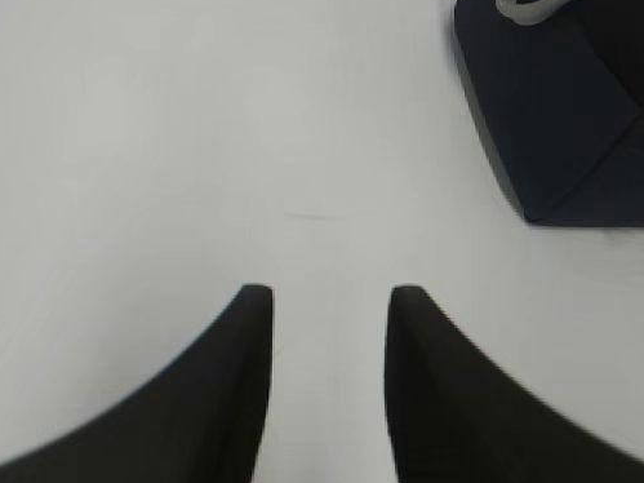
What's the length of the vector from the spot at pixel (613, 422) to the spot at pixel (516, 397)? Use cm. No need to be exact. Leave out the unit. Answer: 31
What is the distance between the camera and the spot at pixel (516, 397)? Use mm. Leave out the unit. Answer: 82
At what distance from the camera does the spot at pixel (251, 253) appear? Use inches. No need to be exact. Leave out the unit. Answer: 14
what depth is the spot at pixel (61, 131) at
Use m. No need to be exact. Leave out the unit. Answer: 0.38
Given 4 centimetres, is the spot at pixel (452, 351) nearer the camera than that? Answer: no
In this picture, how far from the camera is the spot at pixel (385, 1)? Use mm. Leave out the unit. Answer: 481
